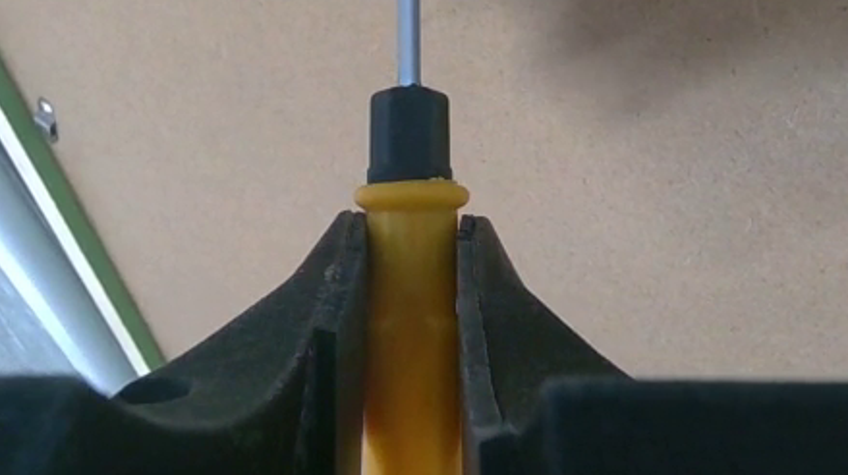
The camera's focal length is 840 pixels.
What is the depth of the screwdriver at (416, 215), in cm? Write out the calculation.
True span ≈ 1.4 cm
Edge pixels: (367, 215), (456, 215)
Span in pixels = 456 - 367 = 89 px
Depth = focal length · true span / span in pixels = 840 · 1.4 / 89 = 13.2 cm
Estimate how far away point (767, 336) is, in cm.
18.4
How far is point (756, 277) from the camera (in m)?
0.18
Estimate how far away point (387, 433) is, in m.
0.04
